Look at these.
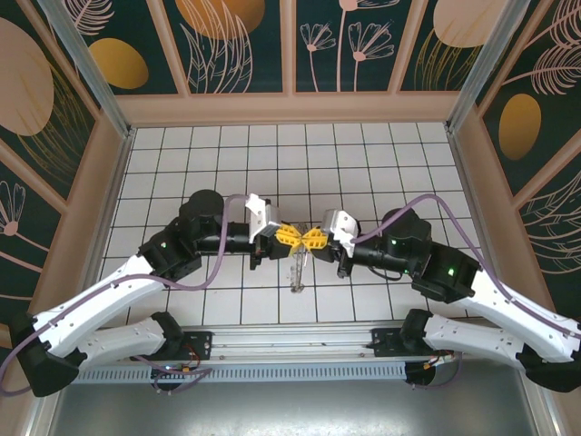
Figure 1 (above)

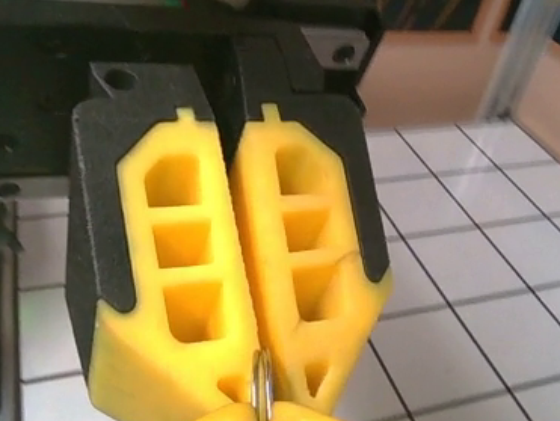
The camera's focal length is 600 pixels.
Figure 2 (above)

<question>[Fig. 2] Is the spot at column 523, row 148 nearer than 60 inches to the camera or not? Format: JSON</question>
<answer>{"result": true}</answer>
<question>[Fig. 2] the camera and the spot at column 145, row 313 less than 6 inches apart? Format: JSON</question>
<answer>{"result": true}</answer>
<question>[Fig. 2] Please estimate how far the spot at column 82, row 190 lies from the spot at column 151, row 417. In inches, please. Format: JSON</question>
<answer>{"result_in": 1.6}</answer>
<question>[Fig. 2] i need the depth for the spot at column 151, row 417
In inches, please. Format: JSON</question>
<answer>{"result_in": 4.1}</answer>
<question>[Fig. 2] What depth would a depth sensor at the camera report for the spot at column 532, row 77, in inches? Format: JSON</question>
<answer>{"result_in": 36.2}</answer>
